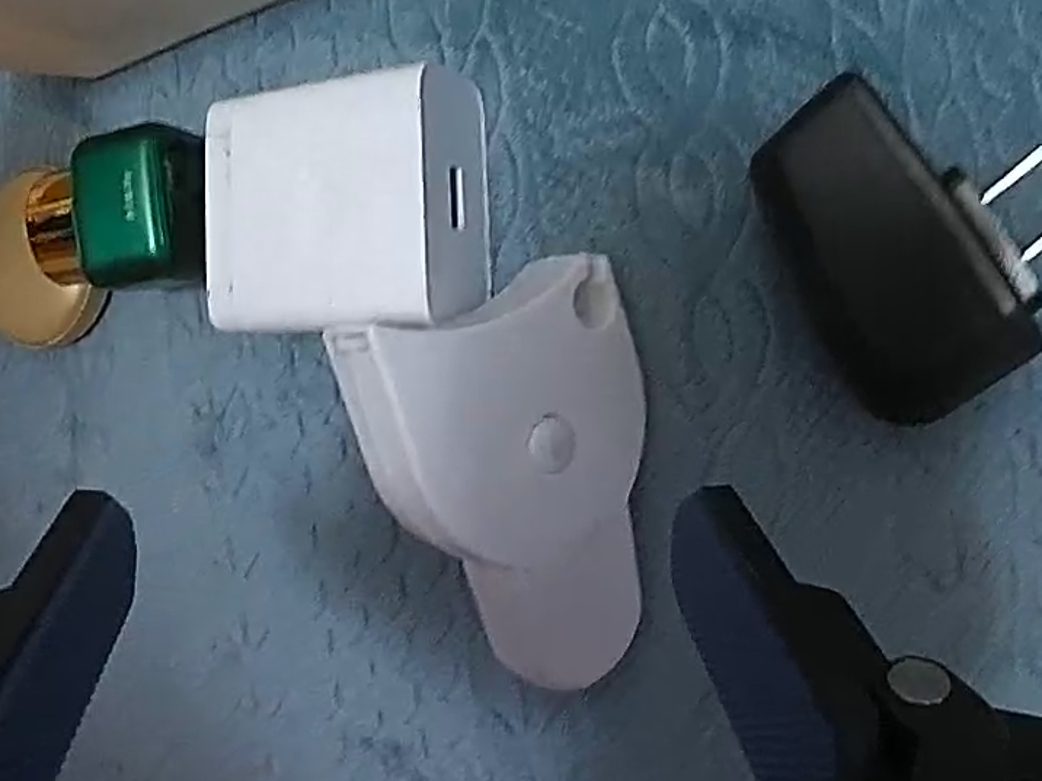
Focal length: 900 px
Q: If the camera image is displayed rotated a half-turn, which side, right or left, would the black plug be on relative to the white charger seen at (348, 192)?
A: left
Q: Project the centers of the white charger and the black plug onto the image's horizontal axis. Which end of the resulting interval, right or left, comes from the white charger?
A: left
